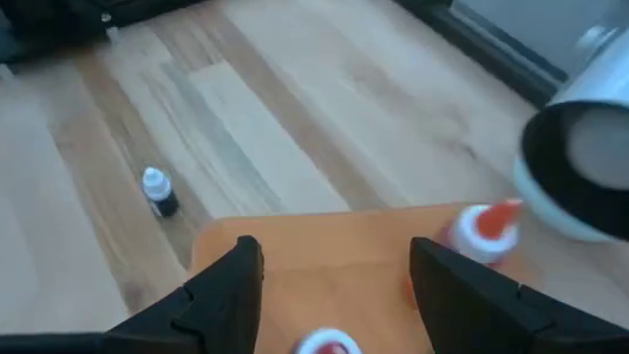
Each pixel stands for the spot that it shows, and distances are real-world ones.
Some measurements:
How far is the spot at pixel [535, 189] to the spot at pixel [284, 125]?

roughly 218mm

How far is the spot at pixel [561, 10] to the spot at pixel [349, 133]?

roughly 263mm

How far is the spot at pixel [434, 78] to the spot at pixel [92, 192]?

roughly 340mm

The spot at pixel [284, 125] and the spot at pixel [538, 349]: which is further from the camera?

the spot at pixel [284, 125]

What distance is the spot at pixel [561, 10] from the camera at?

roughly 404mm

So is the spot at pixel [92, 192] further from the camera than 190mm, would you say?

yes

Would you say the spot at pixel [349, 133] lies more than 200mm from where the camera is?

yes

